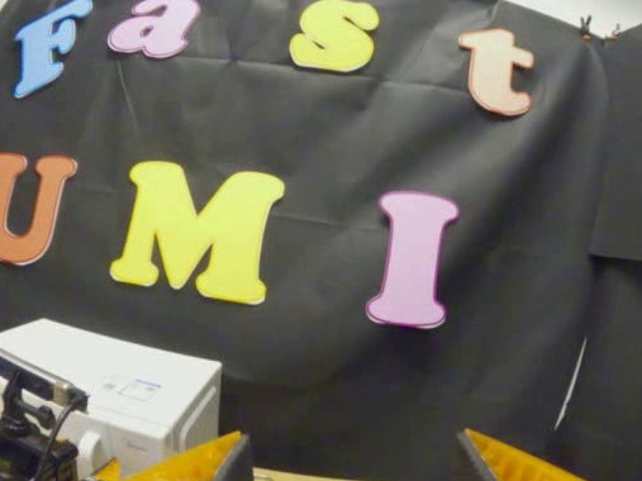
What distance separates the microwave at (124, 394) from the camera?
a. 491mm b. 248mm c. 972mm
a.
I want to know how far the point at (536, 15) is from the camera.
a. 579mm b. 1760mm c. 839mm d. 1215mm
c.
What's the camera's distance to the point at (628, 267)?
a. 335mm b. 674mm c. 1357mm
b.
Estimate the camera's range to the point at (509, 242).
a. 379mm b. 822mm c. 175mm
b.
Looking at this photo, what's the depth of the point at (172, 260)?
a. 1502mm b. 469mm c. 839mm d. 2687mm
c.
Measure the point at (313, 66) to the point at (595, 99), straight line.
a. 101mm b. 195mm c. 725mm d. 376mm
c.
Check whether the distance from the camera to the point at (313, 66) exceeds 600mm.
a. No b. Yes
b.
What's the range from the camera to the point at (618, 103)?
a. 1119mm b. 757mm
b.
